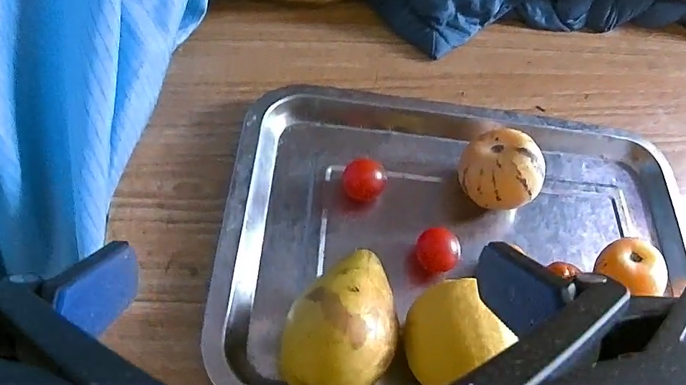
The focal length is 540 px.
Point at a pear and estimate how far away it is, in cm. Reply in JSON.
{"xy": [341, 325], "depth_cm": 20.7}
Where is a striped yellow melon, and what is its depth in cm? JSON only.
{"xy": [501, 169], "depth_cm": 28.2}
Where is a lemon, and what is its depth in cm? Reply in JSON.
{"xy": [451, 335], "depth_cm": 21.1}
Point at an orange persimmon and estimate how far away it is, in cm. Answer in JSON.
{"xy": [630, 264], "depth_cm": 24.6}
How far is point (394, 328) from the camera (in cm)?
21.8
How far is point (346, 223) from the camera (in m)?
0.297
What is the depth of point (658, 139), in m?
0.360
